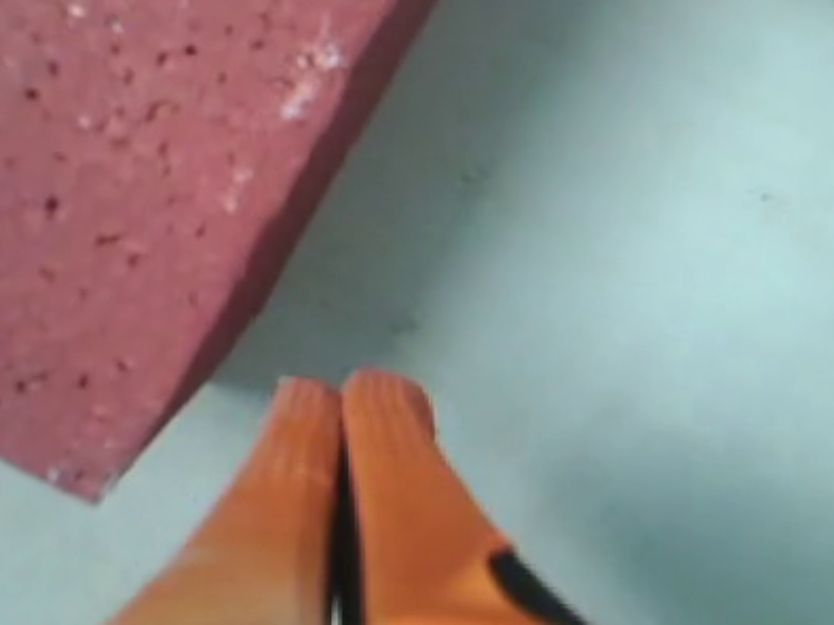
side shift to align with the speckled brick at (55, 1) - 3.3 cm left.
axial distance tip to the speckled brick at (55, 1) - 1.7 cm.
